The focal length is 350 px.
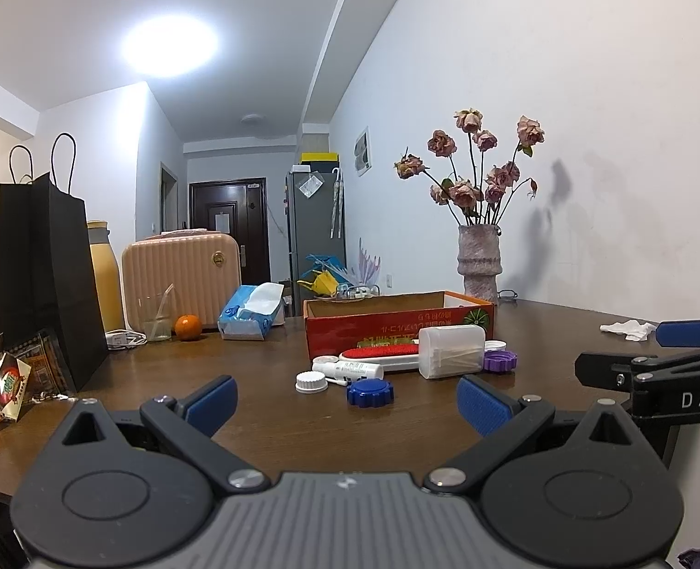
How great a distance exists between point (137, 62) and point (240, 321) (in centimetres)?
291.6

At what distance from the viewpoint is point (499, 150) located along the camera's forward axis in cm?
108.6

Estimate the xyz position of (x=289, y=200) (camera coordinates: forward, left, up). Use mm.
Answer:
(3345, 600, 845)

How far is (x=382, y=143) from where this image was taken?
224.0cm

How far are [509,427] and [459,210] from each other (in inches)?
58.61

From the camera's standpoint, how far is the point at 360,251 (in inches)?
117.85

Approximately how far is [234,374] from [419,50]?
5.931 feet

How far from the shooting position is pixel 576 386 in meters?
0.34

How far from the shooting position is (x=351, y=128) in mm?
2961

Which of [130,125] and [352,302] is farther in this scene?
[130,125]

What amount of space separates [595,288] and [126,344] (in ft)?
3.77

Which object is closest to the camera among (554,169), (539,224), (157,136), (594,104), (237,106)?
(594,104)

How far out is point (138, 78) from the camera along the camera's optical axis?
2331 millimetres

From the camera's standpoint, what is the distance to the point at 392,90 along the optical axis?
76.57 inches

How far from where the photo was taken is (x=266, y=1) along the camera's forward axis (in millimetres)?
1731

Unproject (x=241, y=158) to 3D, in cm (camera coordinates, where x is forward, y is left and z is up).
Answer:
(475.7, 162.3, 189.5)

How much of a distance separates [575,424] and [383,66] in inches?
97.77

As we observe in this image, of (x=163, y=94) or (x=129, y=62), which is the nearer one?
(x=129, y=62)

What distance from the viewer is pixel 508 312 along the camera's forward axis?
82.1cm

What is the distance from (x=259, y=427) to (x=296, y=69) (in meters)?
3.37

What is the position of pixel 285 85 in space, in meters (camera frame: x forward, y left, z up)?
(3.127, 0.672, 2.077)

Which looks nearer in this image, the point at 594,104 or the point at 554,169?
the point at 594,104

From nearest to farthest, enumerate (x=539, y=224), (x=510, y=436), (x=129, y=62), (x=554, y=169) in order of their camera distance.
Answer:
(x=510, y=436) < (x=554, y=169) < (x=539, y=224) < (x=129, y=62)
